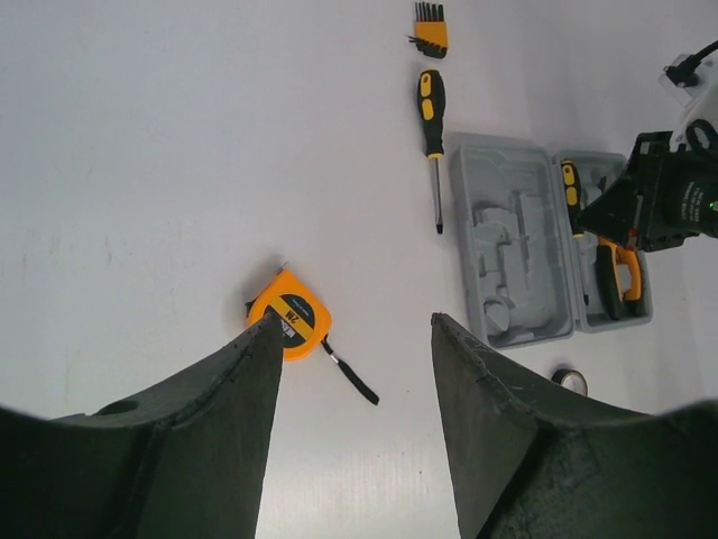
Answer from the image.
Which one's further back, pixel (62, 42) or pixel (545, 310)?
Pixel (545, 310).
Please compute the straight-line distance between pixel (430, 28) and pixel (15, 148).
37.7cm.
How much distance separates the camera from pixel (373, 229)?
39.3cm.
